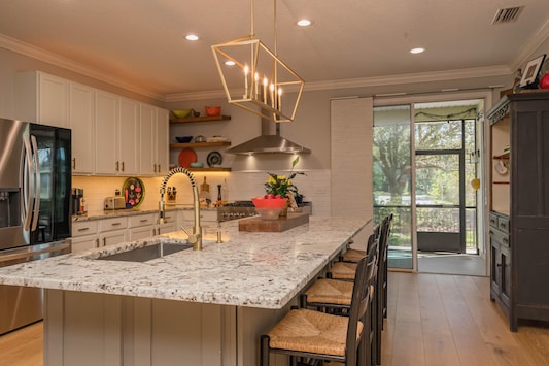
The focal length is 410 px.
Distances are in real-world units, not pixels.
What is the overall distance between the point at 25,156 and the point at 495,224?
4279 mm

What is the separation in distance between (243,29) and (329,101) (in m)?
2.21

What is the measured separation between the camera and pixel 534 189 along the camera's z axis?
3.27 meters

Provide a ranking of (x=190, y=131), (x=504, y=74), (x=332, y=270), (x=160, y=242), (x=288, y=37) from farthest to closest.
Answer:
1. (x=190, y=131)
2. (x=504, y=74)
3. (x=288, y=37)
4. (x=332, y=270)
5. (x=160, y=242)

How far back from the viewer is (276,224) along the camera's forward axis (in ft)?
8.91

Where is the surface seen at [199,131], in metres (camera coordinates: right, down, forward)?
(-1.16, -0.79, 6.30)

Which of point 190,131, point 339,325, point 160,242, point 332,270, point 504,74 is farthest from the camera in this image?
point 190,131

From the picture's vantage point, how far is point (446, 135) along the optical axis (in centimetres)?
743

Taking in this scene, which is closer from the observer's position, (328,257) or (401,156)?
(328,257)

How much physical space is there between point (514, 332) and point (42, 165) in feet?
13.7

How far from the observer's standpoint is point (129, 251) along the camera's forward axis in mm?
2129

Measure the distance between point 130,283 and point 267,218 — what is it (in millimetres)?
1620

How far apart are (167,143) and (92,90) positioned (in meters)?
1.57

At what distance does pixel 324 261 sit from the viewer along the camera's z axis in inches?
69.4

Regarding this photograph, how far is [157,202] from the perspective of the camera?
20.1ft

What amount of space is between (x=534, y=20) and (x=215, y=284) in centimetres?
373

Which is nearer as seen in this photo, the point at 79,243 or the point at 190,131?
the point at 79,243

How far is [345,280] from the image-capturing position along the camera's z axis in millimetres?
2577

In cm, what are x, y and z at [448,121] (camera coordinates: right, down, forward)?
(312, -111, 738)

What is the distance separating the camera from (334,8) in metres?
3.26

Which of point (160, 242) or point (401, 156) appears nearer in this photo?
point (160, 242)

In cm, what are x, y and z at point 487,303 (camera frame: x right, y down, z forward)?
(210, 119, 406)

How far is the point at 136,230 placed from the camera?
4.90 metres
